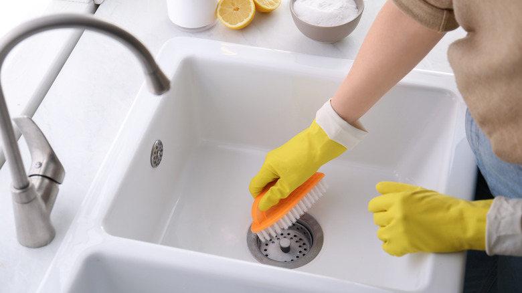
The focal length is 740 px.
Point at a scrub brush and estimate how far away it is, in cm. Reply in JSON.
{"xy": [286, 208], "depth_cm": 114.5}
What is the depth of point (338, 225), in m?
1.181
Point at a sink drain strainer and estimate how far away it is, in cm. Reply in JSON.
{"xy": [289, 244], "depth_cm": 115.0}
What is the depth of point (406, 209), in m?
0.980
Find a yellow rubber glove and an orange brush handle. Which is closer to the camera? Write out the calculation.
Yellow rubber glove: pixel (427, 221), depth ≈ 97.1 cm
Orange brush handle: pixel (282, 204), depth ≈ 115.9 cm
Comparison: 97.1 < 115.9
Closer to the camera: yellow rubber glove
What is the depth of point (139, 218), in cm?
108.5
